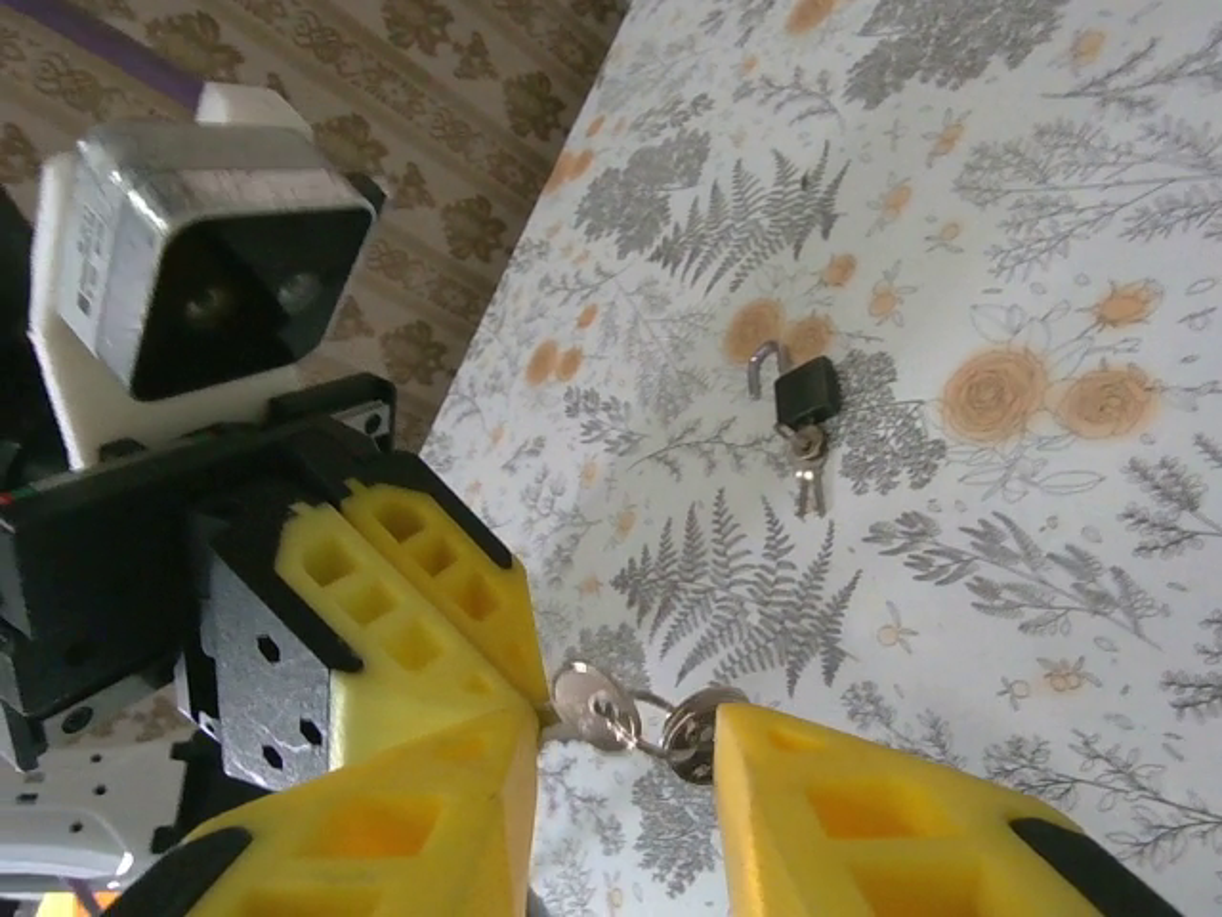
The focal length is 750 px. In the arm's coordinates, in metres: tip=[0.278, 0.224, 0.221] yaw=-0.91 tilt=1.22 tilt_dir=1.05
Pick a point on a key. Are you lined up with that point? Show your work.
Key: pixel (587, 705)
Where the gripper would land if lowered vertically: (1154, 862)
Error right in the image ≈ -0.036 m
Error up in the image ≈ 0.018 m
Image right, in the arm's axes = (cos(yaw), sin(yaw)) = (cos(-0.91), sin(-0.91)) = (0.614, -0.790)
Image up, in the arm's axes = (-sin(yaw), cos(yaw)) = (0.790, 0.614)
Move = error right × image right + error up × image up = -0.036 × (0.614, -0.790) + 0.018 × (0.790, 0.614) = (-0.008, 0.039) m
Goal = tip + move = (0.278, 0.224) + (-0.008, 0.039) = (0.270, 0.263) m
Length of the move = √((-0.008)² + 0.039²) = 0.040 m
Lined up (within 0.02 m)? 0.040 ≥ 0.02, so no
